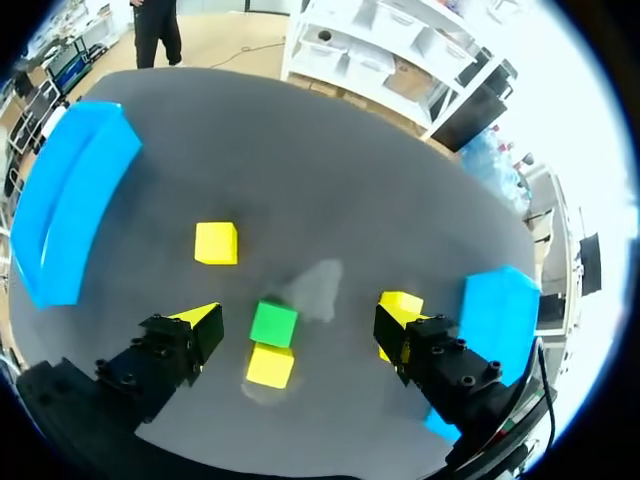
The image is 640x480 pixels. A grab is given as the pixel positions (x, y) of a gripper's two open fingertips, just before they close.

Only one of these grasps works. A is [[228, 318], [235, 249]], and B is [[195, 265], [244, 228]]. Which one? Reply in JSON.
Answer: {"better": "B", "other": "finger_hits_object"}

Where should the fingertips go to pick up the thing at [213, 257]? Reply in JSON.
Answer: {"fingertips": [[192, 245], [249, 247]]}

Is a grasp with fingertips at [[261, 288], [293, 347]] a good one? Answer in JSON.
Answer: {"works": true}

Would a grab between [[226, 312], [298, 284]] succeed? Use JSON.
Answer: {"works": false, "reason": "slips"}

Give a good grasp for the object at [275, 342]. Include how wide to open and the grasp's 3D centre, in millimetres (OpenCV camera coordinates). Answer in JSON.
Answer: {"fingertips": [[242, 312], [303, 328]], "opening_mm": 52, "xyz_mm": [-28, 71, 160]}

